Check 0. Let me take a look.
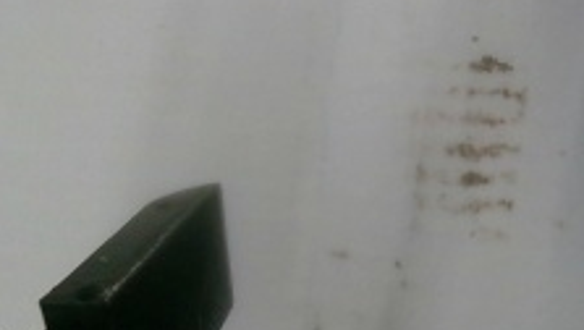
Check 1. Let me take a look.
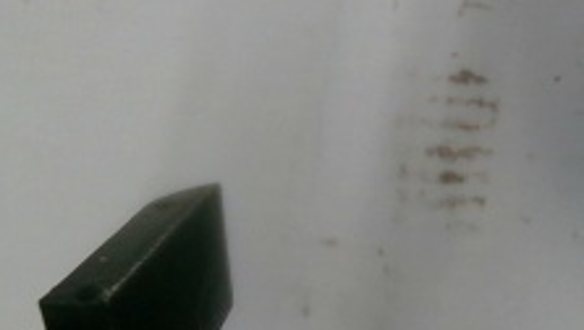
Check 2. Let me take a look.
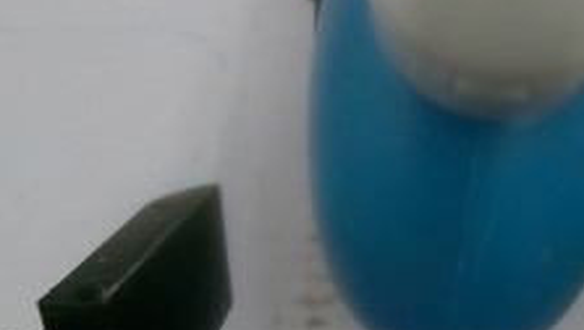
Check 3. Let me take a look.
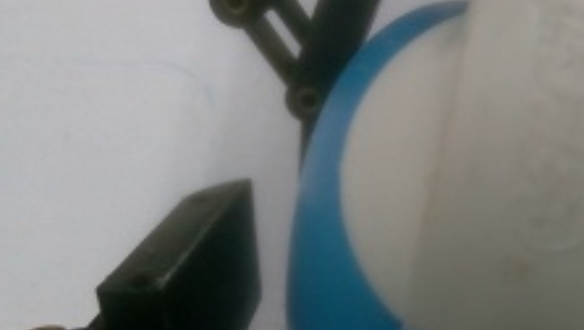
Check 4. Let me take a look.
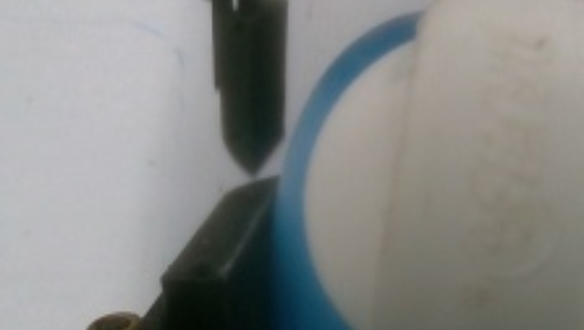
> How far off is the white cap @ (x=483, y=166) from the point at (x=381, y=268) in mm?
17 millimetres
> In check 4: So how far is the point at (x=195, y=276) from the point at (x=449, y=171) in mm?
35 millimetres
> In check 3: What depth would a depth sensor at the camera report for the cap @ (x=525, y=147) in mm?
52 millimetres
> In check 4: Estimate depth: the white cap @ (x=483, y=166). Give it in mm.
60 millimetres
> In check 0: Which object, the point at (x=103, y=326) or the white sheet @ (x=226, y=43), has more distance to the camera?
The white sheet @ (x=226, y=43)
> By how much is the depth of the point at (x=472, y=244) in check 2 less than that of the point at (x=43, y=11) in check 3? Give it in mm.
282 millimetres
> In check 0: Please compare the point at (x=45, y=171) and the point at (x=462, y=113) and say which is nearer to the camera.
The point at (x=462, y=113)
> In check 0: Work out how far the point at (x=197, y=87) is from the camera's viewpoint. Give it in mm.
242 millimetres
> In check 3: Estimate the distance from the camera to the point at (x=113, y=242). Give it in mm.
320 millimetres
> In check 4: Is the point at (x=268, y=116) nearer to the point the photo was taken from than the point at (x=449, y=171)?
No
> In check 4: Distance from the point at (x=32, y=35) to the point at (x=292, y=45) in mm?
140 millimetres
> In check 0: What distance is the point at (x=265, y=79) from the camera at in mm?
236 millimetres
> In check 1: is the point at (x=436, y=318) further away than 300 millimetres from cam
No
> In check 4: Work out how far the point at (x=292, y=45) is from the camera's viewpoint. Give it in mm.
311 millimetres
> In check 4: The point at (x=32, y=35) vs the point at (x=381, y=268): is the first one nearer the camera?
No
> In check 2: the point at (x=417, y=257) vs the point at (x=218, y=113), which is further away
The point at (x=218, y=113)
